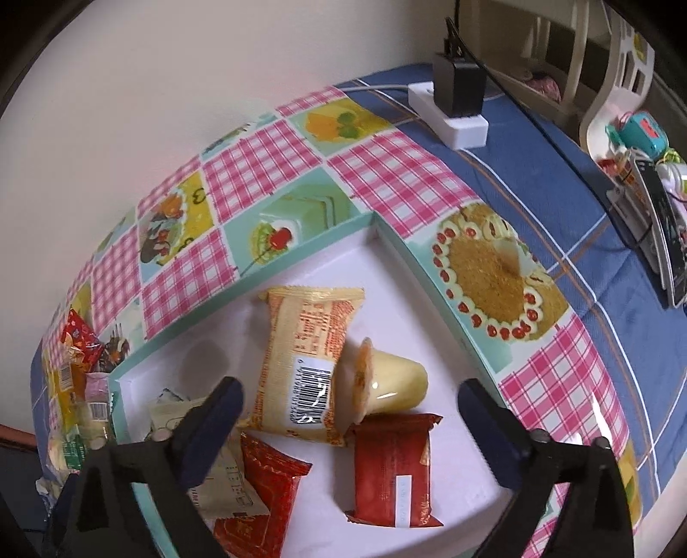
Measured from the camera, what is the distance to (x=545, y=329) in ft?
0.474

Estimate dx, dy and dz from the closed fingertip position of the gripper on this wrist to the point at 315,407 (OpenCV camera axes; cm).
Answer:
(-1.8, 1.8, 0.0)

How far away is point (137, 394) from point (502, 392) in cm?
31.2

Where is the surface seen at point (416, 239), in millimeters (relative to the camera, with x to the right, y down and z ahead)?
(51, -47, 190)

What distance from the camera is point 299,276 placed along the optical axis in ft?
0.630

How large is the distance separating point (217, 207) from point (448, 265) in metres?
0.234

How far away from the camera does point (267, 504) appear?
0.429 ft

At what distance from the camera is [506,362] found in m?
0.147

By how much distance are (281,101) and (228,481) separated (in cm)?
44.0

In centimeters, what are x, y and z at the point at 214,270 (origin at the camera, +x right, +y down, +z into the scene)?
(-12.3, -2.9, 21.9)

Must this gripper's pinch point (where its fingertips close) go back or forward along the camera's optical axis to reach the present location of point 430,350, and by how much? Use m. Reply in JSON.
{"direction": "forward", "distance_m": 0.031}

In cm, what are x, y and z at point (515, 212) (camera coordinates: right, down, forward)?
(14.4, -7.7, 18.5)

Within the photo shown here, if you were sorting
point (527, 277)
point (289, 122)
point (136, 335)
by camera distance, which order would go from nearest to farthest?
point (527, 277) → point (136, 335) → point (289, 122)

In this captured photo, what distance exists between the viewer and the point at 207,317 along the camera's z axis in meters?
0.184

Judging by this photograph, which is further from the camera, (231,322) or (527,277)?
(231,322)

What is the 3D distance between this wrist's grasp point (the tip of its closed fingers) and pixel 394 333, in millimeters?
51

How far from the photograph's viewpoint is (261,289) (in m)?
0.187

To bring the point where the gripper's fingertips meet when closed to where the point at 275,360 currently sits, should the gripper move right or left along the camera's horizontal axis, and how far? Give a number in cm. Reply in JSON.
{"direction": "left", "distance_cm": 3.9}

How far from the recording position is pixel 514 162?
8.00 inches

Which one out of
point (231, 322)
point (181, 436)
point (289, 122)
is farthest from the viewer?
point (289, 122)

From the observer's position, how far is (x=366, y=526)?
0.413ft

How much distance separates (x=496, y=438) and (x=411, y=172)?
0.216m

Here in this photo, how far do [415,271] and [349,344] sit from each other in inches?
2.50

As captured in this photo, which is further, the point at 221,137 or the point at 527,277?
the point at 221,137

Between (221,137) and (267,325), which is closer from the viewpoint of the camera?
(267,325)

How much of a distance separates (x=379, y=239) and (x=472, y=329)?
9.2cm

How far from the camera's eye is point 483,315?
160 mm
